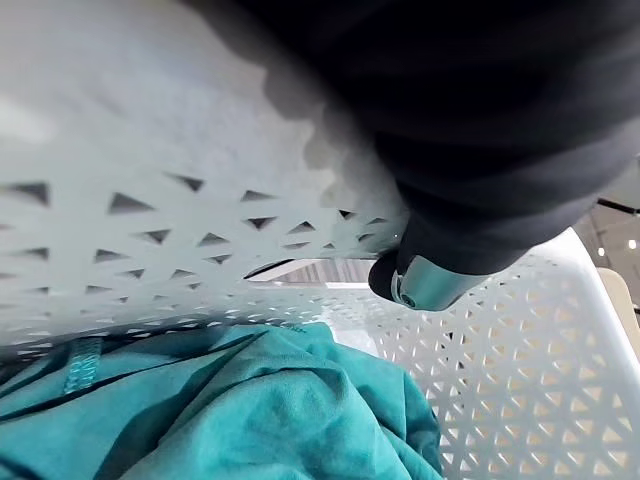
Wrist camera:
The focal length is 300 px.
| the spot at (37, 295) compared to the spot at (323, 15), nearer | the spot at (323, 15) |
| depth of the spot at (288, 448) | 118 millimeters |
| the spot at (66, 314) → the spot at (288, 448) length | 90 millimeters |
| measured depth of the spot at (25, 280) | 66 millimeters |
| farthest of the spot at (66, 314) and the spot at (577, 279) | the spot at (577, 279) |
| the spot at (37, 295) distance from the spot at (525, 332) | 208 millimeters |
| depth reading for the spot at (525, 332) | 169 millimeters |
